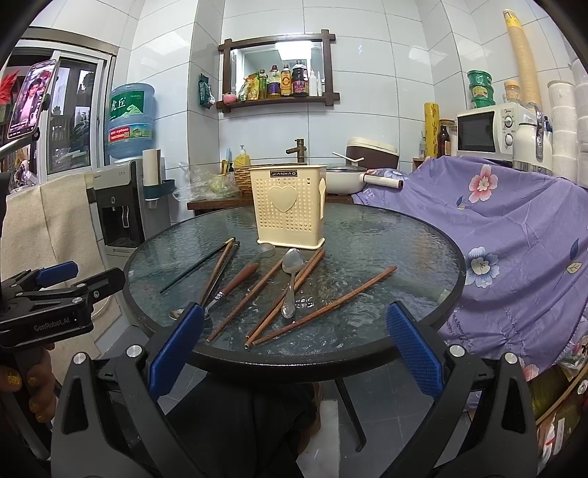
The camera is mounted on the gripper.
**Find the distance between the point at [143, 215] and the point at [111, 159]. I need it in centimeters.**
45.0cm

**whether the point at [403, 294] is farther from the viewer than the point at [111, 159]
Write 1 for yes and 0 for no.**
0

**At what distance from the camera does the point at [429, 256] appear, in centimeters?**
37.0cm

